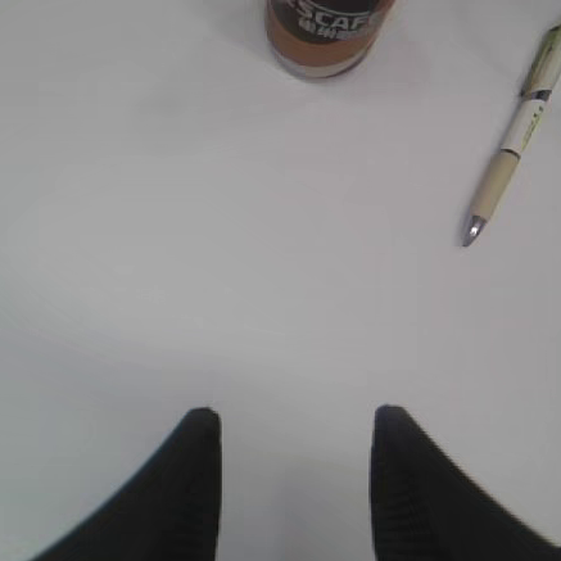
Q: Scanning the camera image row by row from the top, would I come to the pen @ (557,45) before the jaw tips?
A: Yes.
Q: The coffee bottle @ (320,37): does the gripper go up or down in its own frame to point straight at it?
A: In the tool frame, the vertical direction toward the coffee bottle @ (320,37) is up.
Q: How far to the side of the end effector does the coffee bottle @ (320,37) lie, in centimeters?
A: The left-right offset of the coffee bottle @ (320,37) with respect to the end effector is 1.2 cm to the right.
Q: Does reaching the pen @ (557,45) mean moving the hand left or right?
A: Horizontally, the pen @ (557,45) is offset from the gripper to the right.
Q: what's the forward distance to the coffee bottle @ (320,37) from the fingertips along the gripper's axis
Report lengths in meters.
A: Ignoring sideways offset, the coffee bottle @ (320,37) is ahead of the fingertips along the approach axis by 0.205 m.
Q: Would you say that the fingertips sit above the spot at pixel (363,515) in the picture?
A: Yes.
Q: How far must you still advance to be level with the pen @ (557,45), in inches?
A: In the gripper's forward direction, the gap from the tips to the pen @ (557,45) measures 10.4 in.
